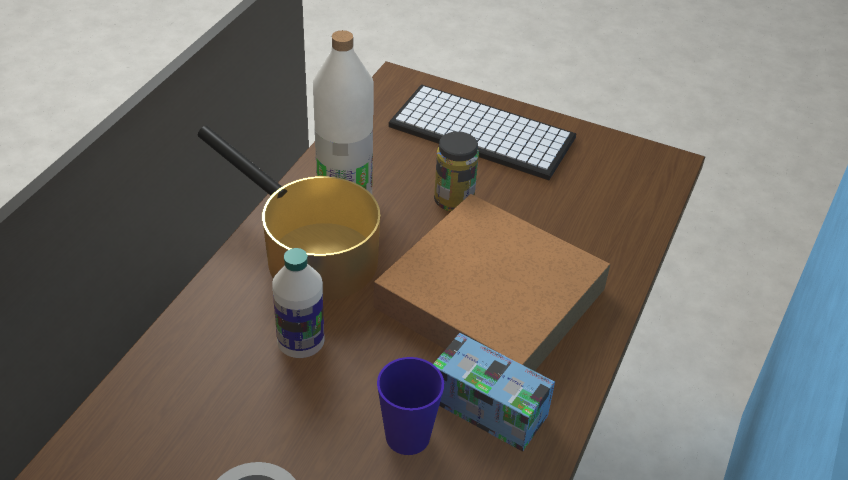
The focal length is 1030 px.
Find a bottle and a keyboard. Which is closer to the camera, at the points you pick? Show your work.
Bottle: at (344, 115), depth ≈ 147.6 cm
Keyboard: at (490, 129), depth ≈ 177.7 cm
Depths: 147.6 < 177.7
Closer to the camera: bottle
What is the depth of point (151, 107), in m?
1.60
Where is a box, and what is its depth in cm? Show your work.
Location: (493, 391)
Opposite edges: (436, 360), (544, 419)
Span in pixels = √((544 − 436)² + (419 − 360)²) = 123 px
Real span ≈ 15.8 cm
Depth = focal length × real span ÷ span in pixels = 1030 × 15.8 ÷ 123 = 132.3 cm
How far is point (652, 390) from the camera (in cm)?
218.7
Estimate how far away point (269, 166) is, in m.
2.05
